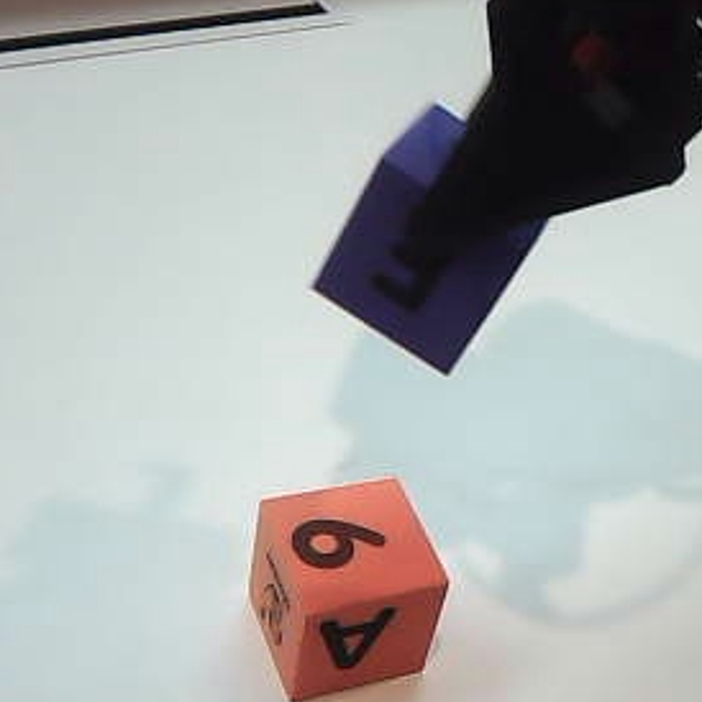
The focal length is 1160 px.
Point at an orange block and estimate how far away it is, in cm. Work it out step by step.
Location: (349, 582)
Edge pixels: (325, 490), (371, 679)
Size in pixels = √((371 − 325)² + (679 − 490)²) = 195 px
Physical size ≈ 6.8 cm
Distance from the camera = focal length × physical size ÷ size in pixels = 1160 × 6.8 ÷ 195 = 40.5 cm
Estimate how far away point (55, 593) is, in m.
0.41
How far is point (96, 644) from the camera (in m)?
0.40
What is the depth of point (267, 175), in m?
0.63
